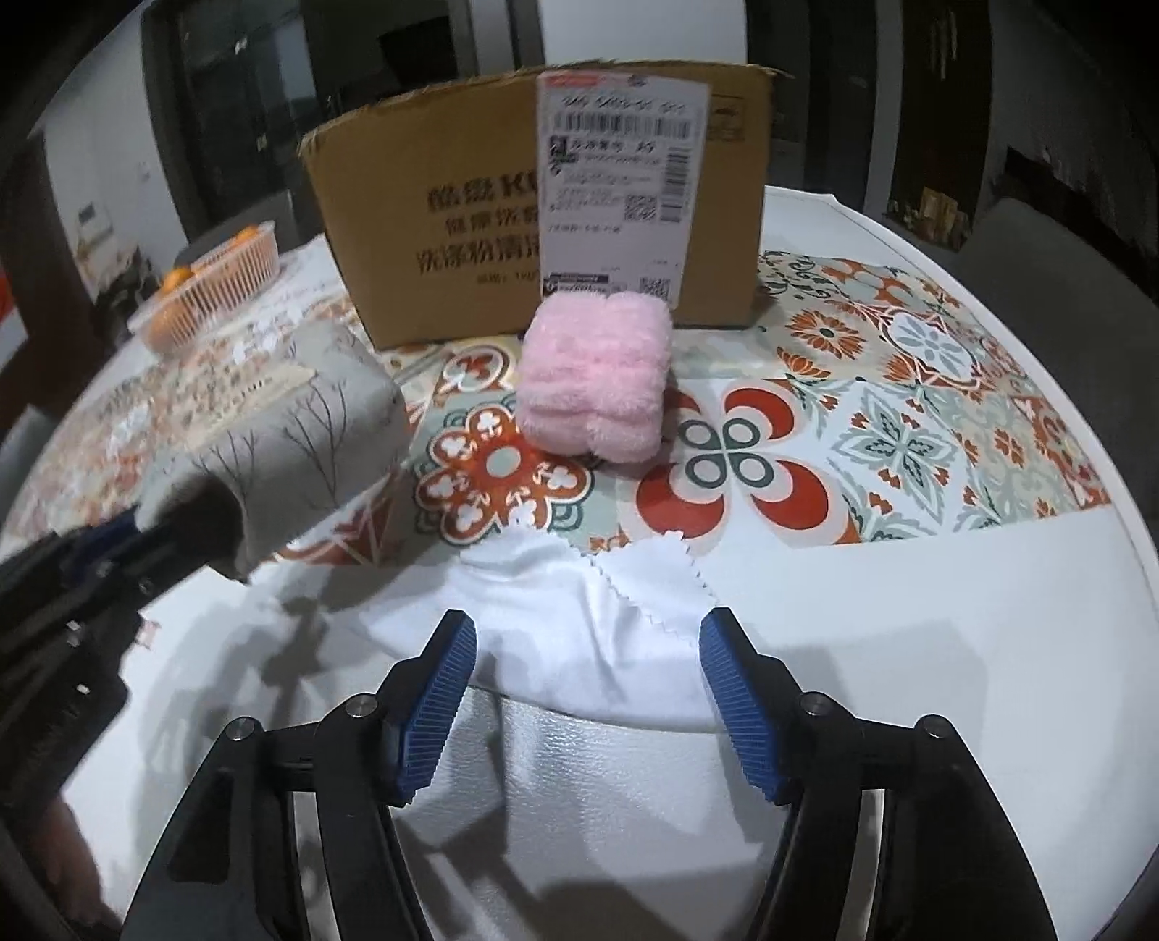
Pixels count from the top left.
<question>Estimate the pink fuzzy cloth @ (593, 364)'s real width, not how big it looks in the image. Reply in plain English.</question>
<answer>The pink fuzzy cloth @ (593, 364) measures 5.0 cm across.</answer>
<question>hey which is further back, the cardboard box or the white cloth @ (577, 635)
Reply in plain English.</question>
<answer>Given the cardboard box and the white cloth @ (577, 635), the farther one from the lens is the cardboard box.</answer>
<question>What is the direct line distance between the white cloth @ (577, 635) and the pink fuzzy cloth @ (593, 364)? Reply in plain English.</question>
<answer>A straight line from the white cloth @ (577, 635) to the pink fuzzy cloth @ (593, 364) would be 8.7 cm long.</answer>
